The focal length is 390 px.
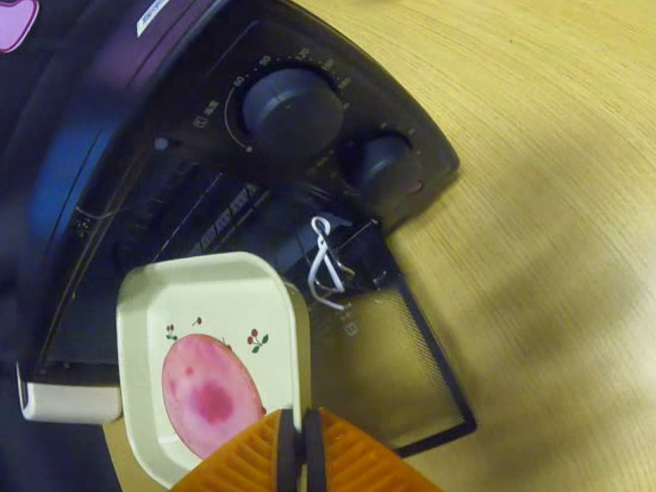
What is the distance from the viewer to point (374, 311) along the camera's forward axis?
253mm

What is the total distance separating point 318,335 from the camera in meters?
0.277

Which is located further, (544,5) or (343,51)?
(544,5)

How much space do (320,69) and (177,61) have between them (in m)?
0.051

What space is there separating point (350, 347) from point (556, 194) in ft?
0.575

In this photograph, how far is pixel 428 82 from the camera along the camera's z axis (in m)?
0.257

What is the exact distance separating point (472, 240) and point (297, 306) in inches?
5.28

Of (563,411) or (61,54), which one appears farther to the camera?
(61,54)

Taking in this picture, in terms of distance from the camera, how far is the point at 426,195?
22.7 centimetres

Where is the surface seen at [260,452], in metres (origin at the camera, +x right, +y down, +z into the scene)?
(-0.021, 0.077, 0.109)

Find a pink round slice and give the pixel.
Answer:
(207, 396)

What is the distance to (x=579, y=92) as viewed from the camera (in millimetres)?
182

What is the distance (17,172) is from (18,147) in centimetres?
5.4

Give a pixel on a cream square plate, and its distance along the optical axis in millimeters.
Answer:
(222, 316), 194 millimeters

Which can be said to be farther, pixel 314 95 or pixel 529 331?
pixel 529 331

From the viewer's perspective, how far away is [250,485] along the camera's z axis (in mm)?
88

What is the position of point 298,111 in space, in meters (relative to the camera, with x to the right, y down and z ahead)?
(-0.009, -0.052, 0.124)

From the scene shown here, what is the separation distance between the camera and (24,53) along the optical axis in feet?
1.184

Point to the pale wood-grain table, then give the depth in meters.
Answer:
(631, 207), 0.162 meters

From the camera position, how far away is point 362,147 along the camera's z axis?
16.8cm
